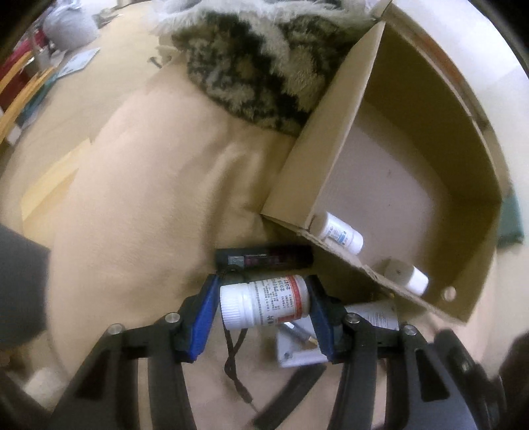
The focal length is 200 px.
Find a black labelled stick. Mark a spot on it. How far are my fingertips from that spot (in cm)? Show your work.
Where the fingertips would meet: at (261, 277), depth ≈ 13.1 cm
Black labelled stick: at (264, 257), depth ≈ 15.3 cm
Forward = object depth - fingertip depth = 15.3 - 13.1 = 2.2 cm
Right of the fingertips ≈ 0.2 cm
Down from the fingertips ≈ -1.0 cm
Distance = √(forward² + right² + down²) = √(2.2² + 0.2² + (-1.0)²) = 2.4 cm
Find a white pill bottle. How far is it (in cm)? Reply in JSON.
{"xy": [264, 304], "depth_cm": 9.3}
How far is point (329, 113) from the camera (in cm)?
10.6
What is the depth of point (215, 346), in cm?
13.4
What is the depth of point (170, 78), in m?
0.175
